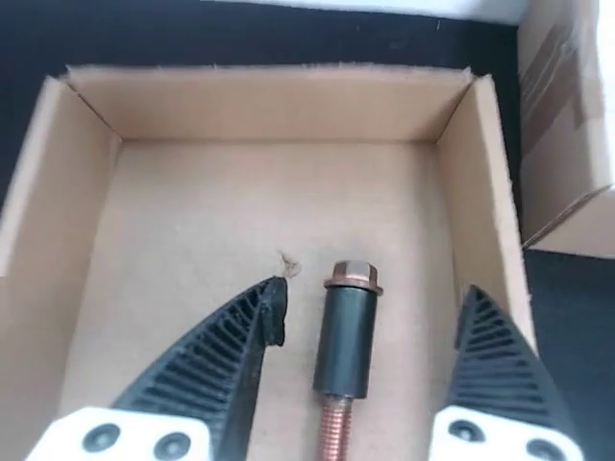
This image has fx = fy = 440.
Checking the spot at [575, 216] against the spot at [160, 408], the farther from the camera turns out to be the spot at [575, 216].
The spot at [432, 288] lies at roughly 16.6 cm from the camera.
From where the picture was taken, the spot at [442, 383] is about 15.3 cm away.
